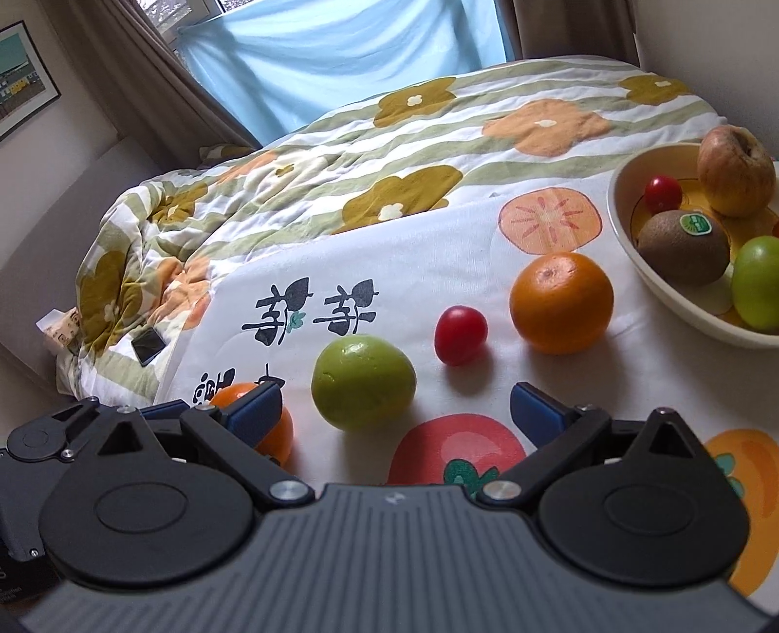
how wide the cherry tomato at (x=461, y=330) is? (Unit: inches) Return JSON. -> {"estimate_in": 1.1}
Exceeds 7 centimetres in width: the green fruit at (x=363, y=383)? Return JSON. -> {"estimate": false}
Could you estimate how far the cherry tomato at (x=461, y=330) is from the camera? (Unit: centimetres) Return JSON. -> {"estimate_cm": 20.1}
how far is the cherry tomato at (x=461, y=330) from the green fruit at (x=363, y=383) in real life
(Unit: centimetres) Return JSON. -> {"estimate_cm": 6.3}
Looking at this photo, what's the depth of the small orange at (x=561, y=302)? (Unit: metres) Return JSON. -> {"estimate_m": 0.168}
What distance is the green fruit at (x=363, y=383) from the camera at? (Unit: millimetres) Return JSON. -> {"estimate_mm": 177}
